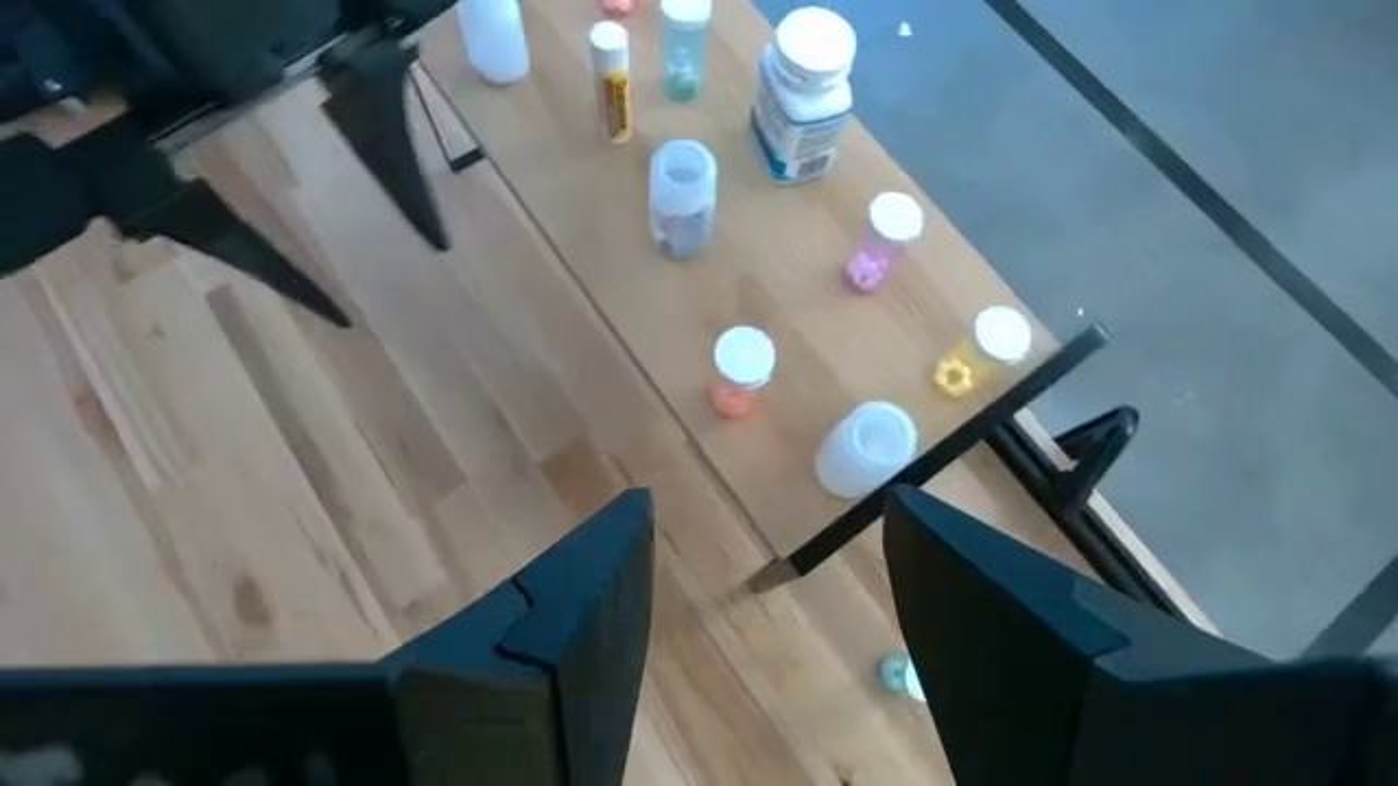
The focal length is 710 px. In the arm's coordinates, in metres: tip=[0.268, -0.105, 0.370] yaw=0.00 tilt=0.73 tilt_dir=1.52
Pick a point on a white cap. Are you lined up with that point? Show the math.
White cap: pixel (1001, 326)
Spot straight below the gripper: (704, 630)
Offset right in the image ≈ 0.129 m
Offset up in the image ≈ 0.124 m
Image right, in the arm's axes = (cos(yaw), sin(yaw)) = (cos(0.00), sin(0.00)) = (1.000, 0.000)
Image up, in the arm's axes = (-sin(yaw), cos(yaw)) = (0.000, 1.000)
Move = offset right * image right + offset up * image up = 0.129 * (1.000, 0.000) + 0.124 * (0.000, 1.000) = (0.129, 0.124) m
New position = tip + move = (0.268, -0.105) + (0.129, 0.124) = (0.397, 0.019) m
Distance to move = sqrt(0.129^2 + 0.124^2) = 0.179 m
Lined up (within 0.02 m)? 0.179 >= 0.02, so no
